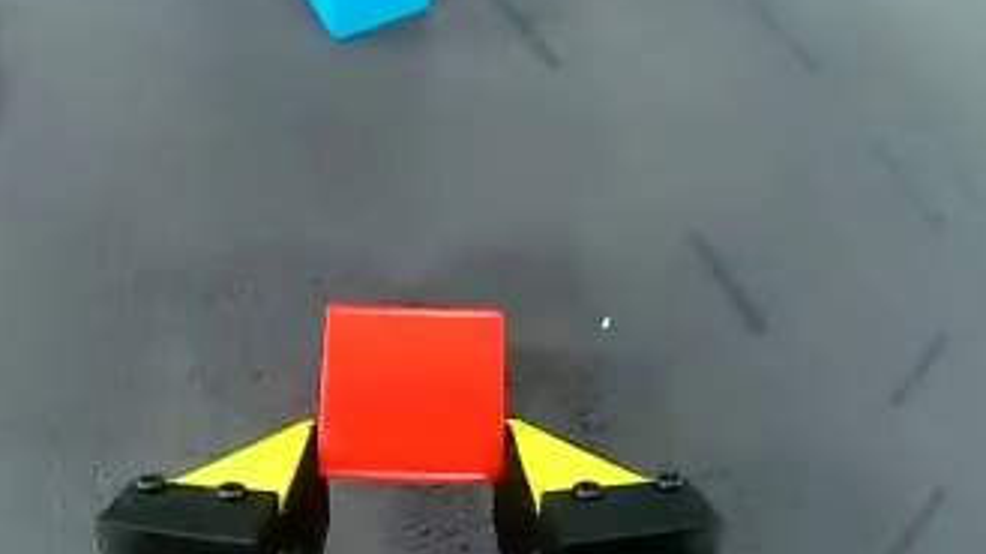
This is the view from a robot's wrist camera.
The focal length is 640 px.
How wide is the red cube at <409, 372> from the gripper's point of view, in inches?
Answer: Looks like 1.2 inches.
